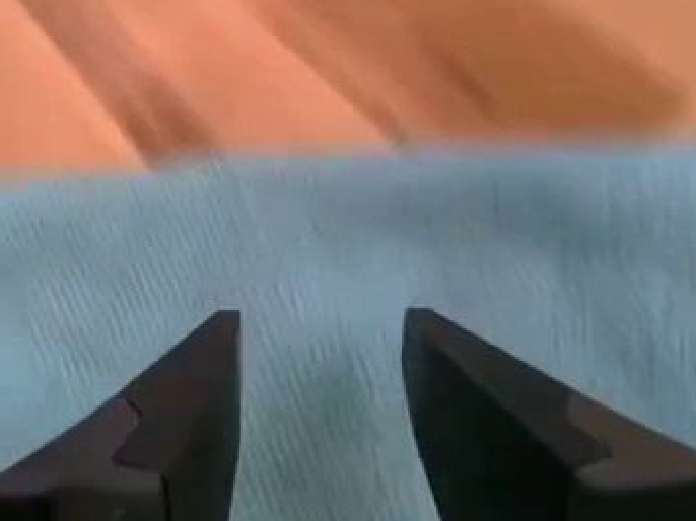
Taking depth into account, the spot at (165, 301) and the spot at (47, 37) are 90 millimetres apart.
The vector from the spot at (3, 173) to the spot at (86, 201) has a length of 31 millimetres.
As the crow flies, the spot at (333, 426) to the spot at (1, 84) is 135 millimetres.
Relative to the camera, the spot at (619, 76) sits at a depth of 137 millimetres.
Measured from the camera, the spot at (47, 37) is 176 millimetres away.
